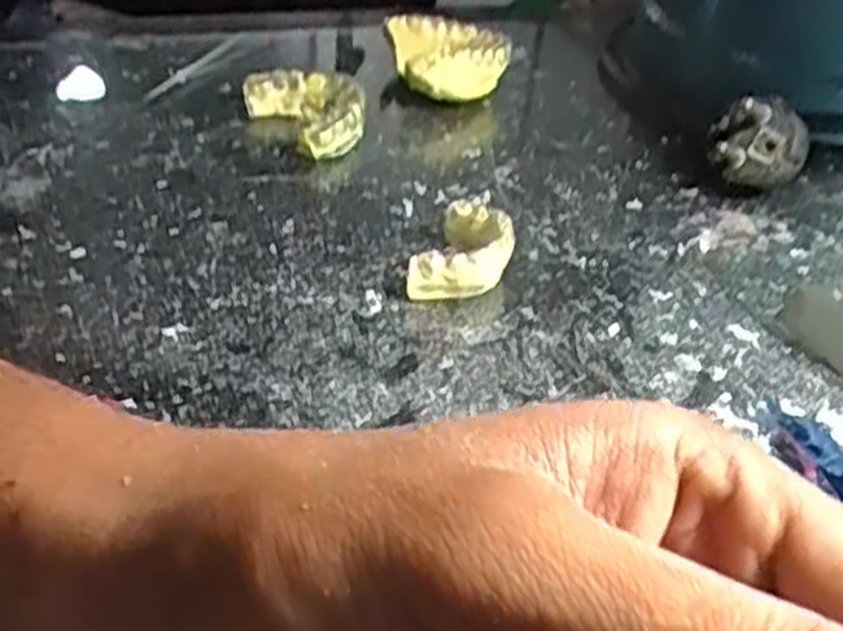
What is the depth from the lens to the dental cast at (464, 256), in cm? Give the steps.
Opposite edges: (410, 257), (512, 257)
Physical span parallel to the image plane ≈ 3.5 cm
Span in pixels = 512 - 410 = 102 px
Focal length ≈ 970 px
Depth = focal length × physical span / span in pixels = 970 × 3.5 / 102 = 33.3 cm
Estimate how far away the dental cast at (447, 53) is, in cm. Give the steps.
Opposite edges: (384, 30), (510, 57)
Physical span parallel to the image plane ≈ 6.0 cm
Span in pixels = √((510 - 384)² + (57 - 30)²) = 129 px
Depth = focal length × physical span / span in pixels = 970 × 6.0 / 129 = 45.1 cm
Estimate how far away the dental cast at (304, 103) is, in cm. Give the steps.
Opposite edges: (246, 112), (365, 112)
Physical span parallel to the image plane ≈ 4.9 cm
Span in pixels = 365 - 246 = 119 px
Depth = focal length × physical span / span in pixels = 970 × 4.9 / 119 = 39.9 cm
